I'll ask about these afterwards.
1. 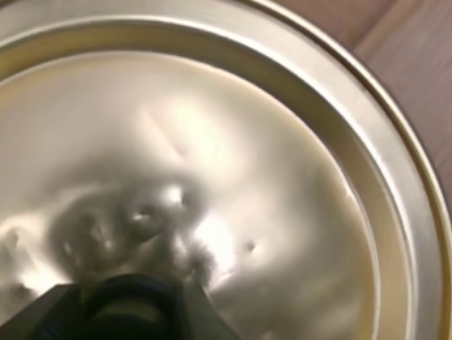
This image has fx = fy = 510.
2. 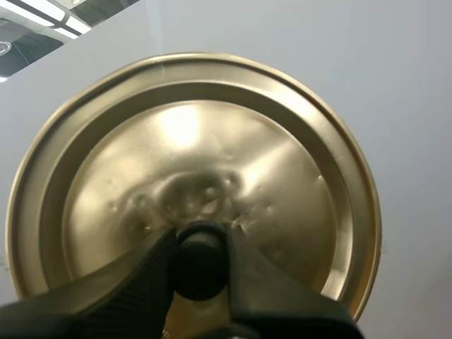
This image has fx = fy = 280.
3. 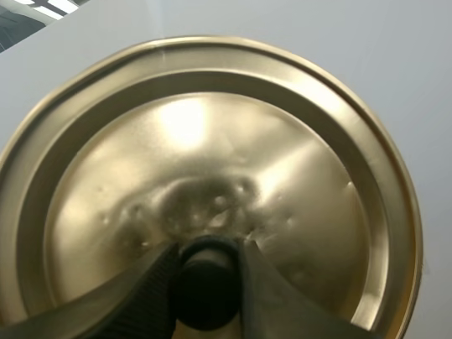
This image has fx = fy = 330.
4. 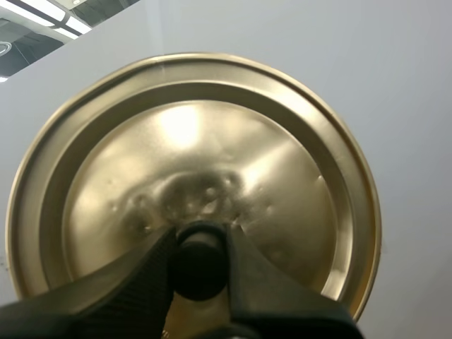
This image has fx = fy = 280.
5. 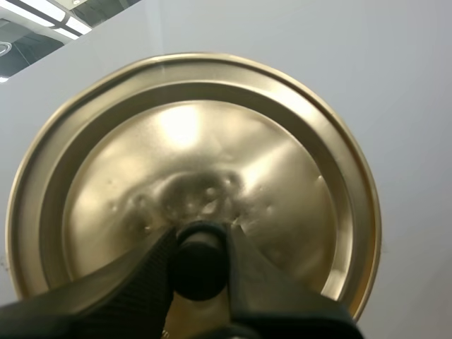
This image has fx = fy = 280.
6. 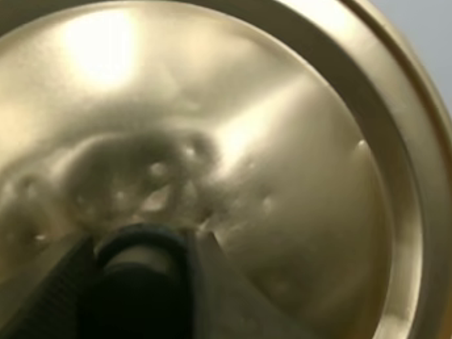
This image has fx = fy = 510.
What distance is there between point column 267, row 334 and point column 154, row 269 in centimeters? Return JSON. {"estimate_cm": 4.3}
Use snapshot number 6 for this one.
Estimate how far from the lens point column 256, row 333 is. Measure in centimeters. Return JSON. {"estimate_cm": 7.6}
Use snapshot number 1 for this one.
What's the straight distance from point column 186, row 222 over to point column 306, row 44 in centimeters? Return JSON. {"estimate_cm": 5.8}
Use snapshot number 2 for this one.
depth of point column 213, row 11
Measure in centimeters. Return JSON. {"estimate_cm": 28.2}
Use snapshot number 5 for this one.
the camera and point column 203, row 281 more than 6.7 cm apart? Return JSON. {"estimate": true}
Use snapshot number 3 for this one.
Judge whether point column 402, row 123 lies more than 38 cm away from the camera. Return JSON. {"estimate": false}
